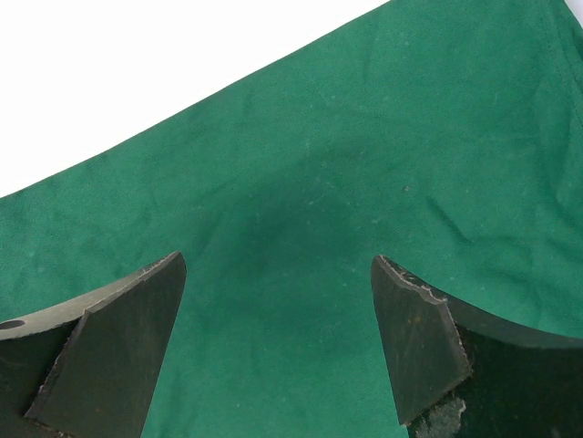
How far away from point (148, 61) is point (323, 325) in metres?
0.20

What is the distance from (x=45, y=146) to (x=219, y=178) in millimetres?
114

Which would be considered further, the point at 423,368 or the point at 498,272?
the point at 498,272

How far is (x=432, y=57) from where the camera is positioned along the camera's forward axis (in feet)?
0.70

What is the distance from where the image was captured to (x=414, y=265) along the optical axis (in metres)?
0.23

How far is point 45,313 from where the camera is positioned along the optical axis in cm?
8.5

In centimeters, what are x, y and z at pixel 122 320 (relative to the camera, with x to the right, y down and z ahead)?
(-4.6, 2.6, 9.7)

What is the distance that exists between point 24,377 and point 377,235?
195 mm

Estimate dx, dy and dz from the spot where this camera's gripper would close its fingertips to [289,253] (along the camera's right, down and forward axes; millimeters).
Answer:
(5, 2, 79)

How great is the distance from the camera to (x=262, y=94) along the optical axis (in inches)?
8.51

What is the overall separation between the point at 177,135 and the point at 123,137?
1.43 inches

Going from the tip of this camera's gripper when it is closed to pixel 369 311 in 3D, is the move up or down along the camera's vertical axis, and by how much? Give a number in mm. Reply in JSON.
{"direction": "down", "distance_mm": 40}

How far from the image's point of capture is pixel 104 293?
0.325ft

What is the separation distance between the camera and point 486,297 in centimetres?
23.0

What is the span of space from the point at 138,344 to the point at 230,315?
0.13m

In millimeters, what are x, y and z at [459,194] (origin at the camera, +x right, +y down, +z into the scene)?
(106, -19, 224)

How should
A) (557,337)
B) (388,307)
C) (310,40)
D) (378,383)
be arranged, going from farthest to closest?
(378,383)
(310,40)
(388,307)
(557,337)

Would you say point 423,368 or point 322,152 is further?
point 322,152

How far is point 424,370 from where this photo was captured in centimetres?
9.2

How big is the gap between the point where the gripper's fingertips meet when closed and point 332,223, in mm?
85

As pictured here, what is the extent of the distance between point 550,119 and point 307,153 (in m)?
0.15

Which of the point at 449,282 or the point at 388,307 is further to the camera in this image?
the point at 449,282

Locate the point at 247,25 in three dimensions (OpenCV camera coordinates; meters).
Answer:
(-0.027, -0.121, 0.215)

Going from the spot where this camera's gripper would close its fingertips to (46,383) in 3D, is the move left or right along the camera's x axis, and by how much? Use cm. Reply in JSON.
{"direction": "left", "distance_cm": 4.0}

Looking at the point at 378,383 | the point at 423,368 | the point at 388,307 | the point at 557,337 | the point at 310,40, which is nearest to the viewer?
the point at 557,337

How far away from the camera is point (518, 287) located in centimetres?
23.0

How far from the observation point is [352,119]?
8.58 inches
